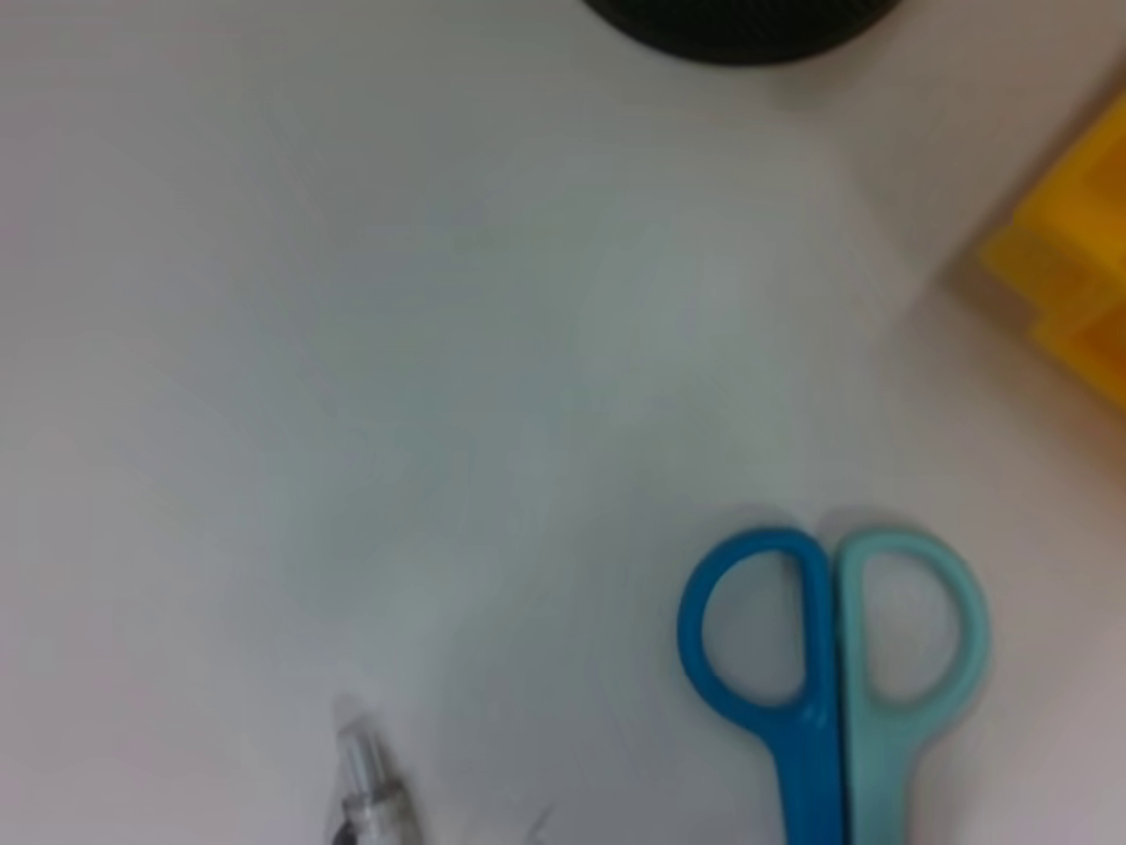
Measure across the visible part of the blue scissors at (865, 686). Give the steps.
Actual size ≈ 4.5 cm
Edges: (695, 686), (977, 686)
Apparent size = 977 − 695 = 282 px
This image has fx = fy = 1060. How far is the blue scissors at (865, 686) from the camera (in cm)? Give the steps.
Distance = focal length × actual size ÷ apparent size = 1060 × 4.5 ÷ 282 = 16.9 cm
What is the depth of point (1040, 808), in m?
0.174
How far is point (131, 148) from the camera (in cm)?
19.3
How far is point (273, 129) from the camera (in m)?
0.193
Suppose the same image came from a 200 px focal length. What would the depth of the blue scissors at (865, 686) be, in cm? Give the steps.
Distance = focal length × actual size ÷ apparent size = 200 × 4.5 ÷ 282 = 3.2 cm
